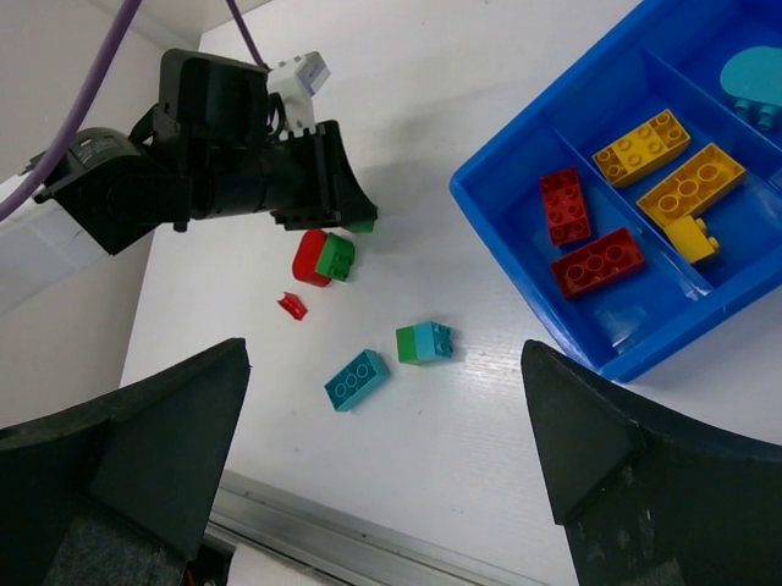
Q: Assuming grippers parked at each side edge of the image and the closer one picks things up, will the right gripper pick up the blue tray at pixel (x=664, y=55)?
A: yes
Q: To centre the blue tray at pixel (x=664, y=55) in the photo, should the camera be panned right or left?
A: right
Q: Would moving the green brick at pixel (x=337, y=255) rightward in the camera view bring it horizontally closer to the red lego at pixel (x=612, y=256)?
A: yes
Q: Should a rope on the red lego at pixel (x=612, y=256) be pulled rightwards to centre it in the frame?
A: no
